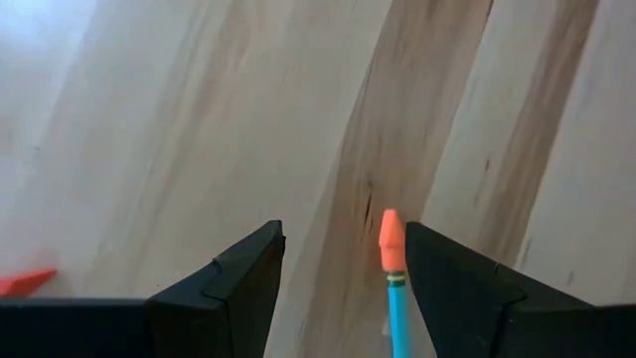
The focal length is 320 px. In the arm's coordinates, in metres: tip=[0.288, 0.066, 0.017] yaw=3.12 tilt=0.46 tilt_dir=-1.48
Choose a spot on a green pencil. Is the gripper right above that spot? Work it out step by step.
Green pencil: pixel (396, 293)
Spot straight below the gripper: (347, 233)
Error right in the picture ≈ 0.021 m
Error up in the picture ≈ -0.026 m
Picture right, in the arm's axes = (cos(yaw), sin(yaw)) = (cos(3.12), sin(3.12)) = (-1.000, 0.022)
Picture up, in the arm's axes = (-sin(yaw), cos(yaw)) = (-0.022, -1.000)
Move = error right × picture right + error up × picture up = 0.021 × (-1.000, 0.022) + (-0.026) × (-0.022, -1.000) = (-0.020, 0.026) m
Goal = tip + move = (0.288, 0.066) + (-0.020, 0.026) = (0.268, 0.092) m
Length of the move = √((-0.020)² + 0.026²) = 0.033 m
Lined up (within 0.02 m)? 0.033 ≥ 0.02, so no
